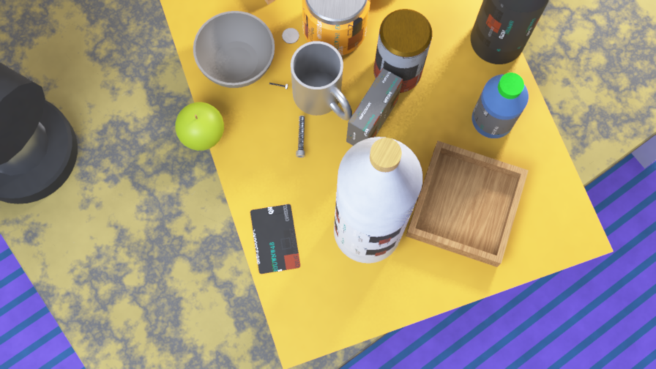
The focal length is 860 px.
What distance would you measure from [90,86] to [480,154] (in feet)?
1.755

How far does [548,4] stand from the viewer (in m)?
1.212

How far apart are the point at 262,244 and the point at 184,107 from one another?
8.06 inches

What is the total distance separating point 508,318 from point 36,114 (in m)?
1.177

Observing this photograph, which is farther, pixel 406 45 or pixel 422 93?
pixel 422 93

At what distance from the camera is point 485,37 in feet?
3.723

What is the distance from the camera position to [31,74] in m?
1.171

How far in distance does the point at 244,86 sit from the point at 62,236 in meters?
0.305

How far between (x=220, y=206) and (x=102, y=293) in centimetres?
18.5

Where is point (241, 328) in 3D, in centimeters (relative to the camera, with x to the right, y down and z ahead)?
(-10.9, 18.0, 107.6)

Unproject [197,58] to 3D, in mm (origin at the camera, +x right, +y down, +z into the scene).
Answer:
(-172, -166, 1134)

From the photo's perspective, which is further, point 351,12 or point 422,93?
point 422,93

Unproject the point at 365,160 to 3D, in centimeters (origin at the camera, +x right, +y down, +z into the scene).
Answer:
(3.7, -2.3, 84.5)

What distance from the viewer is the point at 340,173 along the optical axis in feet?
2.914

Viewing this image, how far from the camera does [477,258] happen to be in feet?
3.584

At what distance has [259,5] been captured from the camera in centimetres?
120.5

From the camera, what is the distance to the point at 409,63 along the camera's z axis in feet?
3.526

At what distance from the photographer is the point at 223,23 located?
1.167m

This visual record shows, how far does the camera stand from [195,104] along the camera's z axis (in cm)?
110.8

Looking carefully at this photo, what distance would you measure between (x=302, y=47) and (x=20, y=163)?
0.380m
